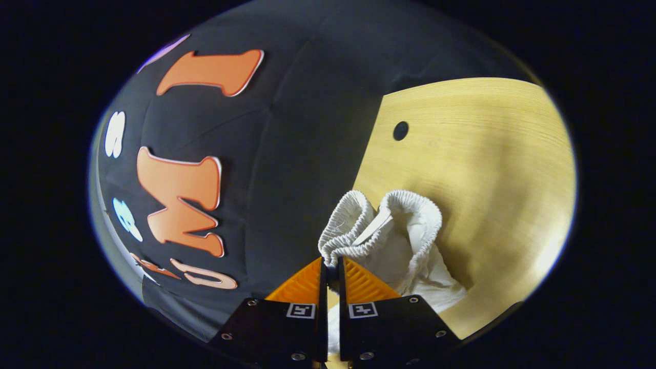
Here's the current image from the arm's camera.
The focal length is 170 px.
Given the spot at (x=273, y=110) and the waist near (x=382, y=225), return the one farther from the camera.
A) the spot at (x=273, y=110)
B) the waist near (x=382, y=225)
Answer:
A)
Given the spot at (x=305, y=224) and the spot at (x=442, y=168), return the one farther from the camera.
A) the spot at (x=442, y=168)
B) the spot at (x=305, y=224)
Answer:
B)
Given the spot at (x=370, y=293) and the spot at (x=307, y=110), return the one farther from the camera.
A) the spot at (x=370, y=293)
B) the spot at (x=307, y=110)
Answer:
B)
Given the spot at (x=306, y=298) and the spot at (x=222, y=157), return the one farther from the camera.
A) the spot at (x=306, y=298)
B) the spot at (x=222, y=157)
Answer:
B)
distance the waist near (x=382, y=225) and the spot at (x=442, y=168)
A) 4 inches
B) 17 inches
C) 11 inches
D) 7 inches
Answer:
D)
